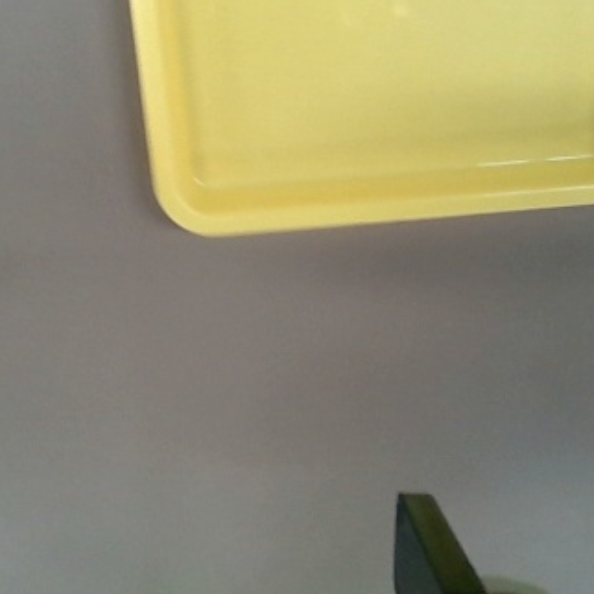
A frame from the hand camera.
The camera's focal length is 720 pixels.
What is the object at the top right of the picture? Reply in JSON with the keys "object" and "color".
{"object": "tray", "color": "yellow"}
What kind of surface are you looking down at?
A plain, smooth grey surface
Gripper needs to go left or right to reach the yellow tray at <401, 6>?
I'd say right.
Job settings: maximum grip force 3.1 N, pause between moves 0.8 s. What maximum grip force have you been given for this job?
3.1 N
How far up or down in the gripper frame must the TCP shift to be aligned with the yellow tray at <401, 6>?
Moving 17.8 centimetres up aligns it.
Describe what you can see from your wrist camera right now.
A shallow yellow tray with a rounded corner is partly in view at the top right, and the part I can see looks empty. Most of the rest of the view is a plain grey surface. At the bottom edge there is a dark, narrow piece that is probably part of my gripper, with a bit of something pale beside it.
